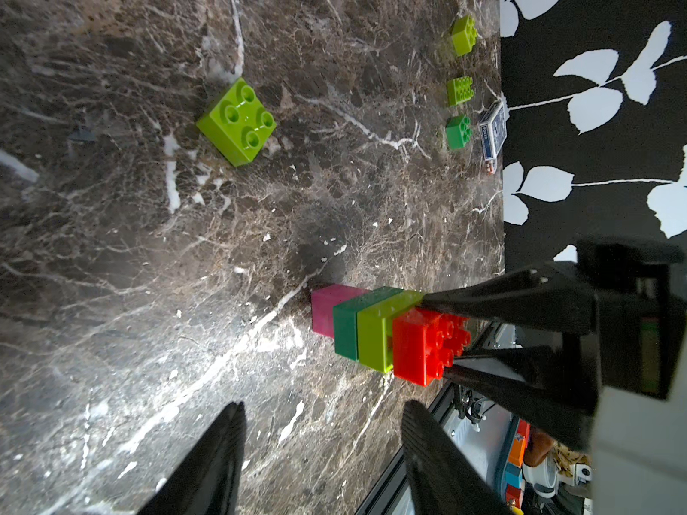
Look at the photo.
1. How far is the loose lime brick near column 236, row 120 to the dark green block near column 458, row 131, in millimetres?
Measured in 3D, the distance from the loose lime brick to the dark green block is 349 millimeters.
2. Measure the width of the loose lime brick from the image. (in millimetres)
A gripper closing on the loose lime brick needs an opening of about 36 millimeters.
